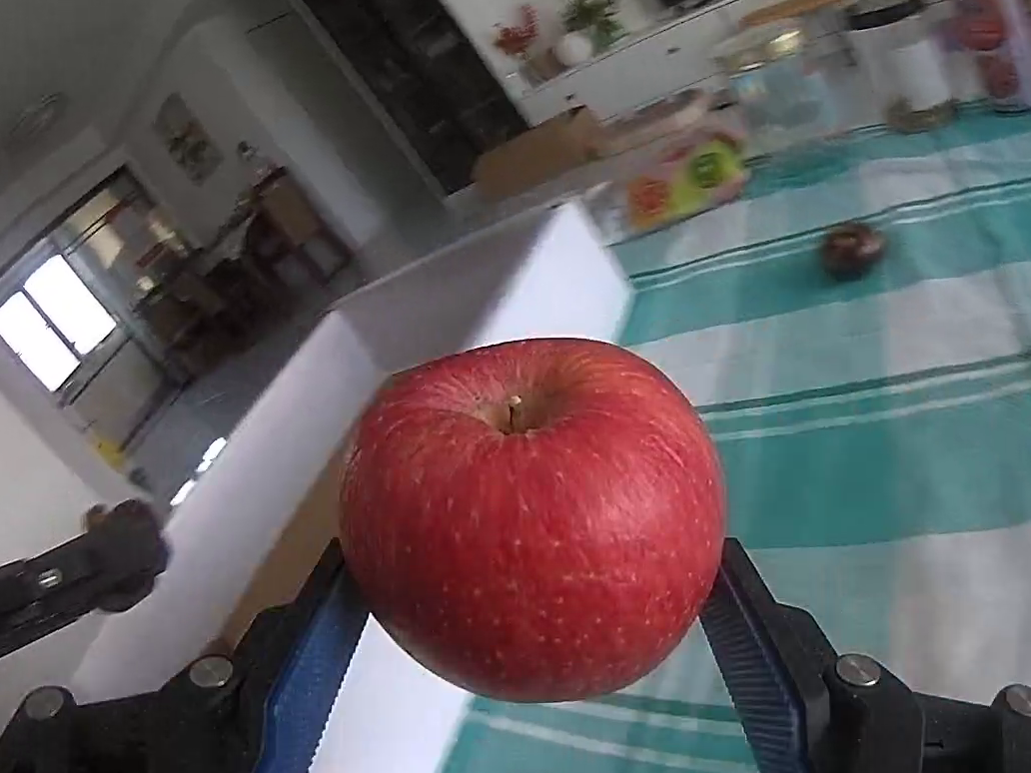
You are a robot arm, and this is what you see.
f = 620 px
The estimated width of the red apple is 2.5 inches.
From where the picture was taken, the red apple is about 3.3 inches away.
